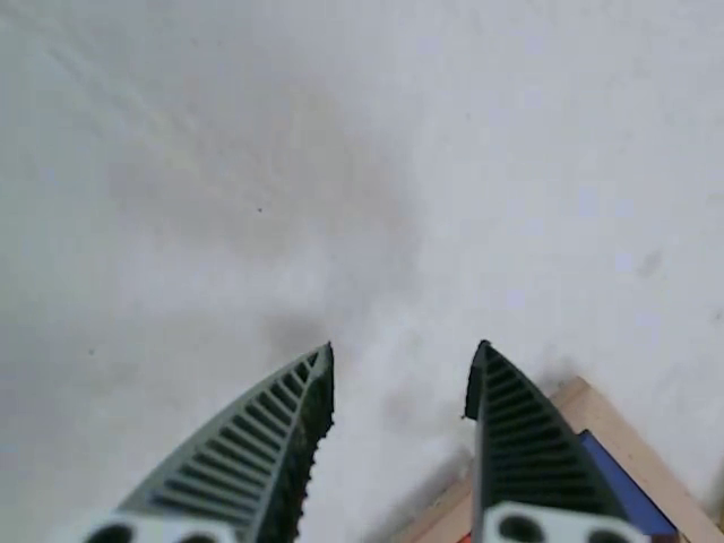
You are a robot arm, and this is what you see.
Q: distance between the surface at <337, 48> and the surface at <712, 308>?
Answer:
Approximately 0.135 m
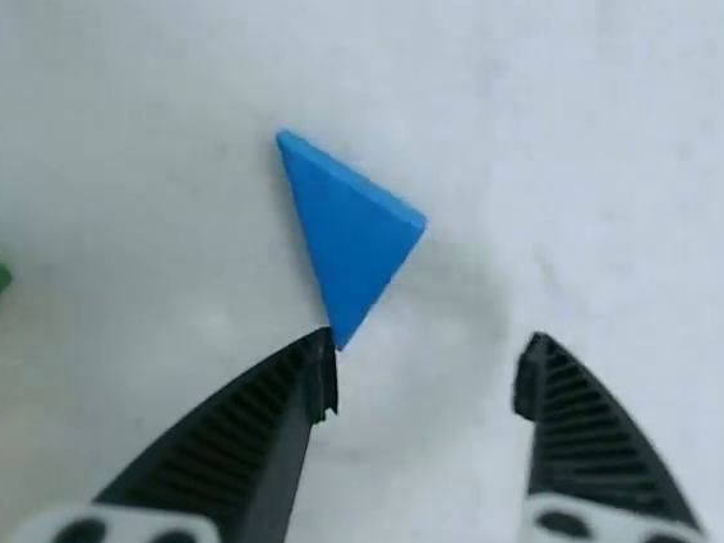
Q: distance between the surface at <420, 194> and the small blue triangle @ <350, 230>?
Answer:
Approximately 0.018 m
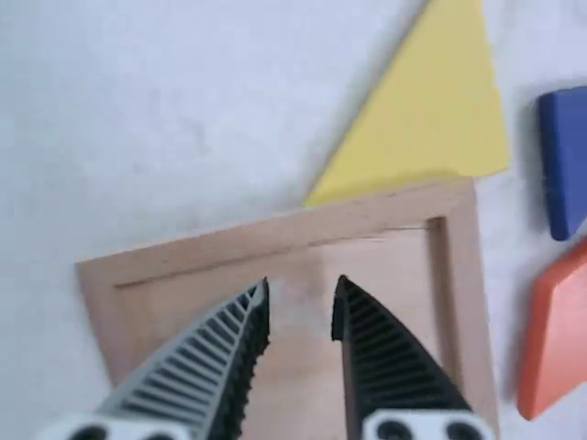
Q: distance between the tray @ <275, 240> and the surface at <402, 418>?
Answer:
Approximately 0.063 m
